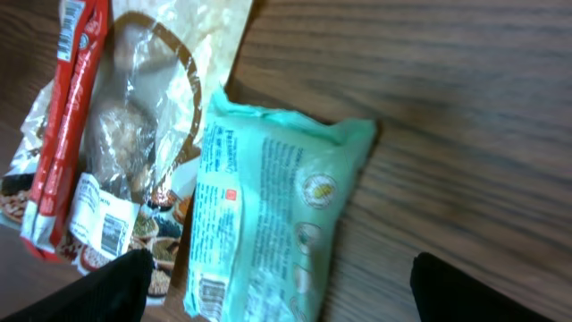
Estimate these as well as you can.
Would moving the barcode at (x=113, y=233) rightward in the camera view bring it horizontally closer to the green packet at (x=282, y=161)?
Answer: yes
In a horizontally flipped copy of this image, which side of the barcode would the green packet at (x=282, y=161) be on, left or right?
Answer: left
